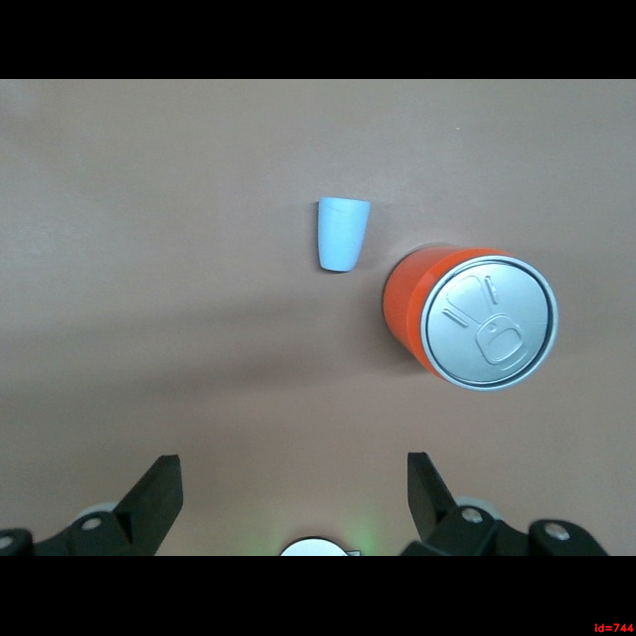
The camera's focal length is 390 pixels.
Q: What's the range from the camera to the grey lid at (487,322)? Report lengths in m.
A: 0.451 m
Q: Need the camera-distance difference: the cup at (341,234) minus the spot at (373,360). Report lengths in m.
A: -0.098 m
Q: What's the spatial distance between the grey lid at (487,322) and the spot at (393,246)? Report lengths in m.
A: 0.234 m
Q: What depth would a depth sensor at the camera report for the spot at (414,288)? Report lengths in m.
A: 0.489 m
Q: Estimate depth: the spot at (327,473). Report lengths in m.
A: 0.712 m
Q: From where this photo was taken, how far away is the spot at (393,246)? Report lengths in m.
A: 0.635 m
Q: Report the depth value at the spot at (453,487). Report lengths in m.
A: 0.721 m
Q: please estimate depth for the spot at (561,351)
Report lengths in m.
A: 0.669 m
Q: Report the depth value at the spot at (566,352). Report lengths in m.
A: 0.670 m
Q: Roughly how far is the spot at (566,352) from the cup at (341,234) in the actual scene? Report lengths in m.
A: 0.451 m
